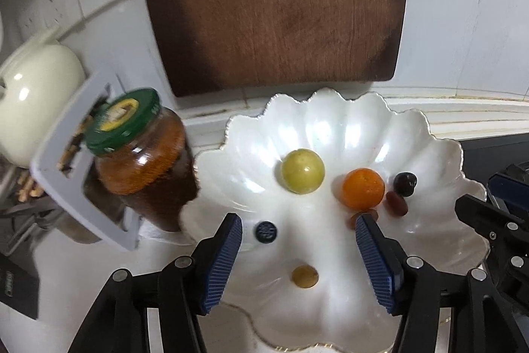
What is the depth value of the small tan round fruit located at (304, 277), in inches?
~7.0 inches

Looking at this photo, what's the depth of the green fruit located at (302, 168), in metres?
~0.233 metres

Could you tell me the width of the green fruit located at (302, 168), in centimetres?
~4.6 centimetres

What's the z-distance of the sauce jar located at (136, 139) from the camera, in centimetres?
~14.9 centimetres

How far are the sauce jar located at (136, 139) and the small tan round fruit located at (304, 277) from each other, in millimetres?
~178 millimetres

